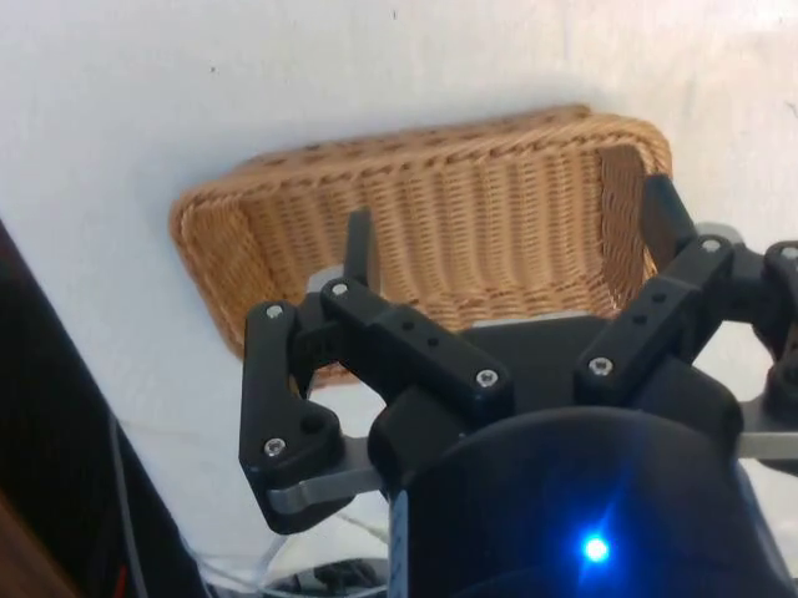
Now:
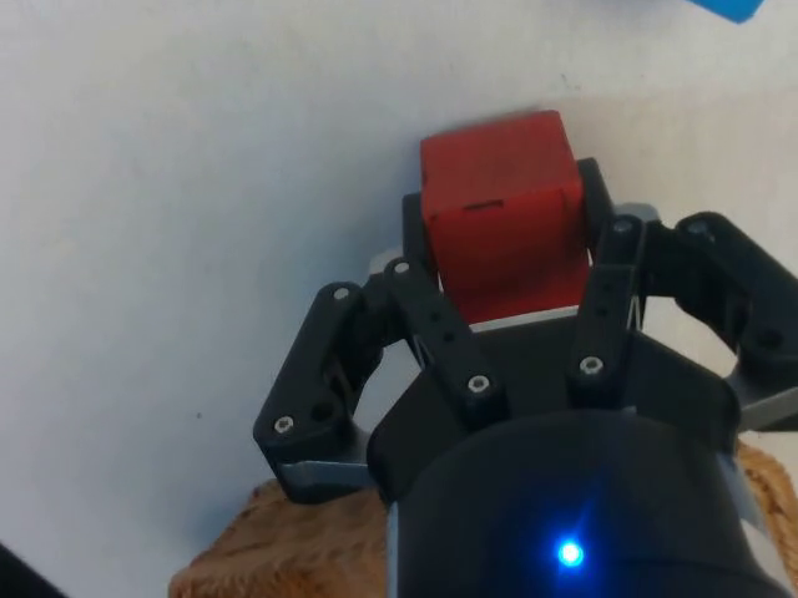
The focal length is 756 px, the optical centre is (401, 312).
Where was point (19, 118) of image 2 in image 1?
out of view
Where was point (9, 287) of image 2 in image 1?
out of view
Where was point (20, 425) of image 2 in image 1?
[50, 51]
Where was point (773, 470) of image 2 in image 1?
[662, 144]
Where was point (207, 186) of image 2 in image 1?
out of view
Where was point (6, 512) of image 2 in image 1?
[4, 153]
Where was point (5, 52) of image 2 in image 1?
out of view
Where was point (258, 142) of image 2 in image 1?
out of view
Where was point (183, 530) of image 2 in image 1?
[164, 200]
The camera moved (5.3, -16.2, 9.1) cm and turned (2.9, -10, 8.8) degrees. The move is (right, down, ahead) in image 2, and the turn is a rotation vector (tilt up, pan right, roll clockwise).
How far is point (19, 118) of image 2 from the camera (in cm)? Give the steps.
In image 1: out of view, so can't triangulate
Depth by eye ≈ 27.9 cm
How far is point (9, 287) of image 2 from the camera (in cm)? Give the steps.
In image 1: out of view, so can't triangulate
Depth by eye ≈ 33.3 cm
